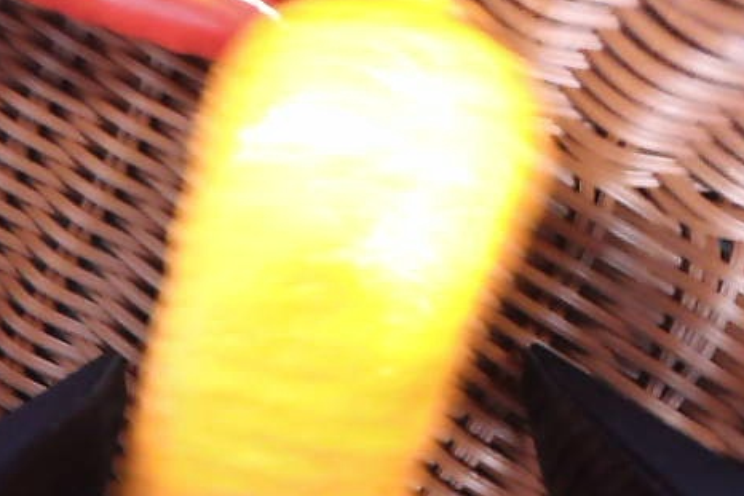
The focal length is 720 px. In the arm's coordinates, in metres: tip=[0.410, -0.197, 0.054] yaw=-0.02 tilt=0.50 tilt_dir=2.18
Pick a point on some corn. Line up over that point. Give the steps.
Corn: pixel (337, 291)
Going straight down, the gripper lands at: (332, 367)
Error right in the image: about 0.012 m
Error up in the image: about 0.016 m
Image right, in the arm's axes = (cos(yaw), sin(yaw)) = (cos(-0.02), sin(-0.02)) = (1.000, -0.020)
Image up, in the arm's axes = (-sin(yaw), cos(yaw)) = (0.020, 1.000)
Move = error right * image right + error up * image up = 0.012 * (1.000, -0.020) + 0.016 * (0.020, 1.000) = (0.012, 0.016) m
New position = tip + move = (0.410, -0.197) + (0.012, 0.016) = (0.422, -0.181) m
Distance to move = sqrt(0.012^2 + 0.016^2) = 0.02000 m
Lined up to begin with (within 0.02 m)? 0.02000 >= 0.02, so no
